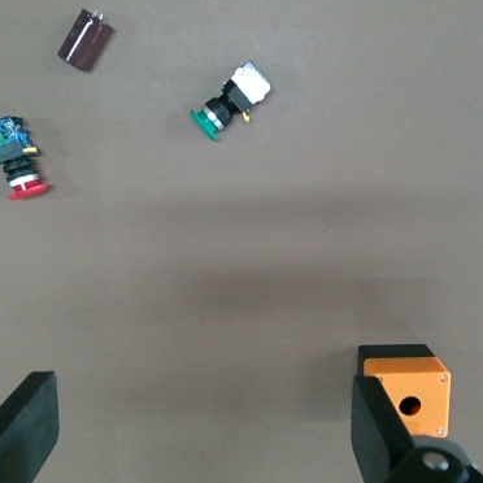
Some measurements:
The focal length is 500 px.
### To open up the sideways distance to the dark purple block at [83, 39], should the arm shift right or left as seen by the wrist camera?
A. left
B. right
B. right

### If a robot asked for the item further left, in the camera's view, chose wrongly, which did it take, the green-capped button at [227, 103] or the dark purple block at [83, 39]?
A. the dark purple block
B. the green-capped button
B. the green-capped button

### What sign is the orange box at [407, 390]'s horizontal offset from centre if rightward counts as positive, positive or negative?
A. positive
B. negative
A. positive

